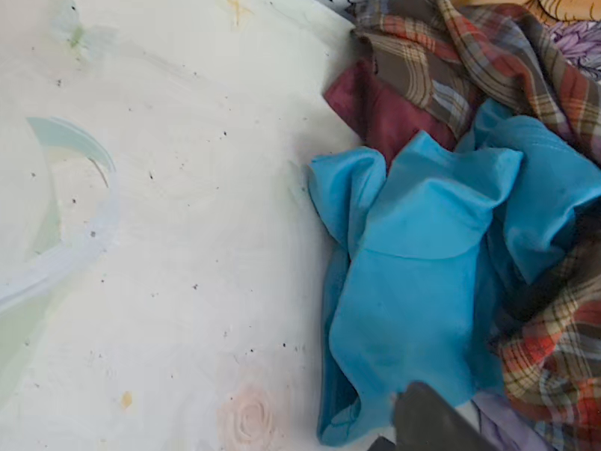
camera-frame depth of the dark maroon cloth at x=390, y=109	43.6 cm.
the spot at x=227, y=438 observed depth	30.6 cm.
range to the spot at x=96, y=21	27.0 cm.
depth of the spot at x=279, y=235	36.7 cm.
